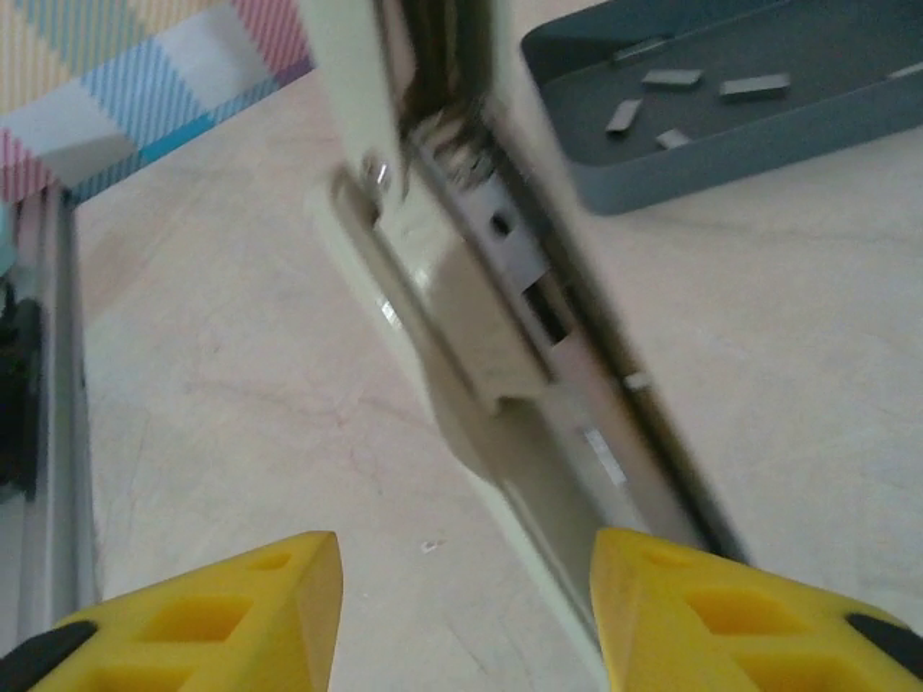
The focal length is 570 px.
Prompt: Imagine a barrier running down the left edge of the frame. Which would be nearer to it sideways, the stapler at <478, 303> or the rail at <636, 382>?
Response: the stapler

Prompt: To extend this photo's scene beyond the staples at <754, 88>, continuing away from the gripper, should I add canvas on the right or left edge?
Response: right

Prompt: Would a person facing the camera need to reach to their left to get the rail at <636, 382>?
Response: yes

Prompt: For a narrow frame that holds only half the photo, left or right, which half should go in so the part of the grey tray at <692, 175> is excluded?
Response: left

Prompt: A laser rangefinder at the camera fires one pulse that strikes both the rail at <636, 382> and the staples at <754, 88>. Does the reflection off the rail at <636, 382> come back later?
Response: no

Prompt: For an observer opposite the camera and looking at it, does the staples at <754, 88> appear to the right of the stapler at <478, 303>?
Response: no

